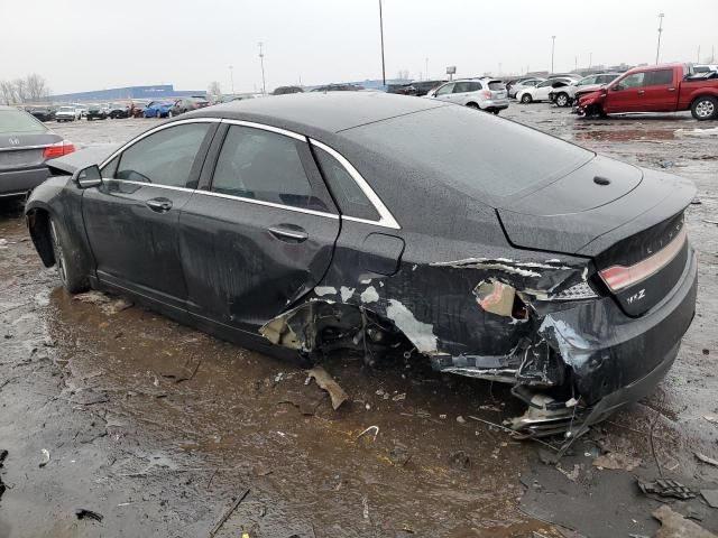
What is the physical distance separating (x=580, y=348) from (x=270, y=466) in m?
1.50

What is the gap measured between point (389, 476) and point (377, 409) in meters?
0.51

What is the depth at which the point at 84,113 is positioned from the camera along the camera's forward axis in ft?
173

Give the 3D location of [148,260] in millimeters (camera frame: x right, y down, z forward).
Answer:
(-1414, -57, 3803)

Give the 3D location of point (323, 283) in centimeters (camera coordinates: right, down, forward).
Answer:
(-18, 7, 284)

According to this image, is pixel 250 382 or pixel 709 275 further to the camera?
pixel 709 275

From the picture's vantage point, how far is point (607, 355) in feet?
7.48

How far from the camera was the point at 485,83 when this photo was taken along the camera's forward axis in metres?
24.9

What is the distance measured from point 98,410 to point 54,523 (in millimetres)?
861

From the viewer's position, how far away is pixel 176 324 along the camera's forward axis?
4195 millimetres

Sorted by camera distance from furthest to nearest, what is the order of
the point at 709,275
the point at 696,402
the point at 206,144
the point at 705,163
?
1. the point at 705,163
2. the point at 709,275
3. the point at 206,144
4. the point at 696,402

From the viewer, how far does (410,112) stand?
11.1 feet

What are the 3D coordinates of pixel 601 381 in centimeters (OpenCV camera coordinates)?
(99, 46, 231)

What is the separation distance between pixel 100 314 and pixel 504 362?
332cm

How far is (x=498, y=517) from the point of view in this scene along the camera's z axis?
7.51 ft

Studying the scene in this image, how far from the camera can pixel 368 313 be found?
2832 mm

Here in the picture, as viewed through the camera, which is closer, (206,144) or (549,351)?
(549,351)

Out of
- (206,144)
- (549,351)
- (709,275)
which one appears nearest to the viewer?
(549,351)

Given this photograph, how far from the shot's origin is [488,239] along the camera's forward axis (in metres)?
2.40

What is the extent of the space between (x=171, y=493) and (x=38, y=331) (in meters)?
2.38

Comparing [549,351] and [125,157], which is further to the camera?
[125,157]

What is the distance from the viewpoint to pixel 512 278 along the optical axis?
2.33 m

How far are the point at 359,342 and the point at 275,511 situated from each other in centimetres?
96
